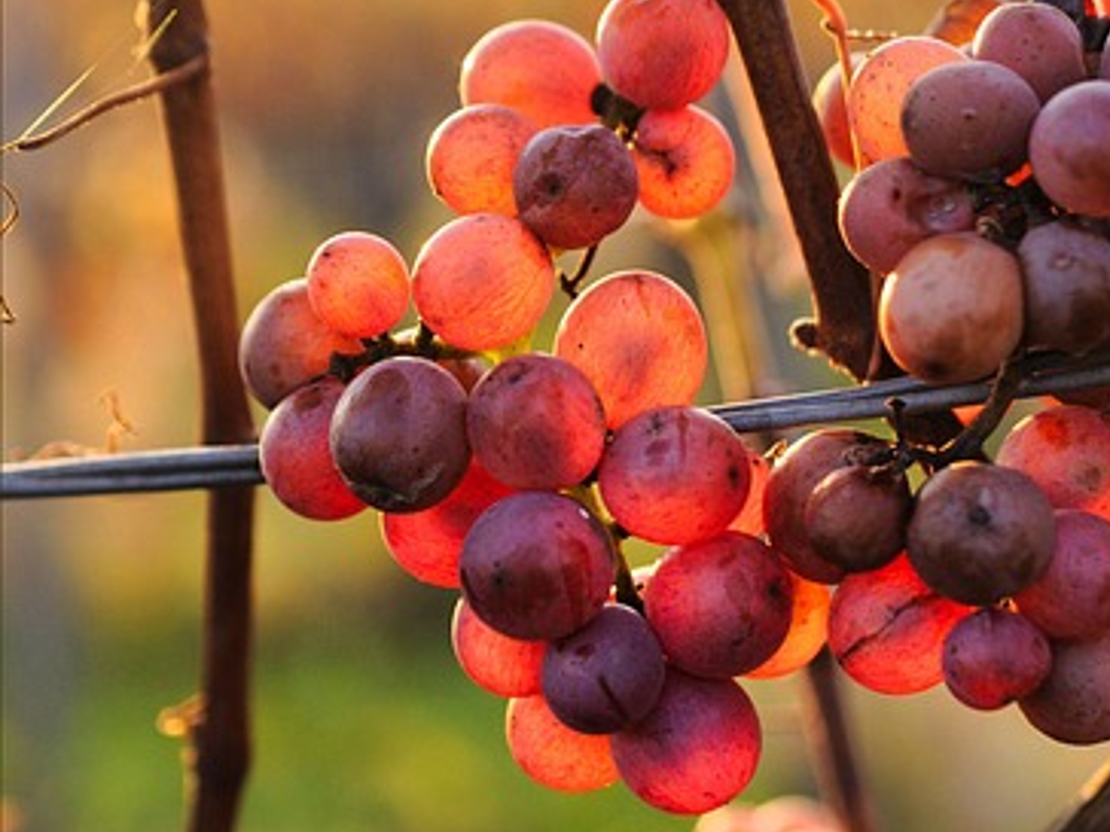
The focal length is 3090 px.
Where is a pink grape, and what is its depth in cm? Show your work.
Position in the image: (538, 565)
Edges: (461, 571), (614, 562)
Span in pixels = √((614 - 461)² + (571 - 562)²) = 153 px
Physical span ≈ 1.5 cm
Distance from the camera = focal length × physical span / span in pixels = 3090 × 1.5 / 153 = 30.3 cm
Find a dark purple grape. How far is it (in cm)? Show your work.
Position in the image: (401, 434)
Edges: (394, 513), (410, 358)
Span in pixels = √((410 - 394)² + (513 - 358)²) = 156 px
Physical span ≈ 1.5 cm
Distance from the camera = focal length × physical span / span in pixels = 3090 × 1.5 / 156 = 29.7 cm
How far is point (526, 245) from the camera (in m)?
0.317
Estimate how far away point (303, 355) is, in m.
0.325
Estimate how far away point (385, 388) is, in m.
0.307
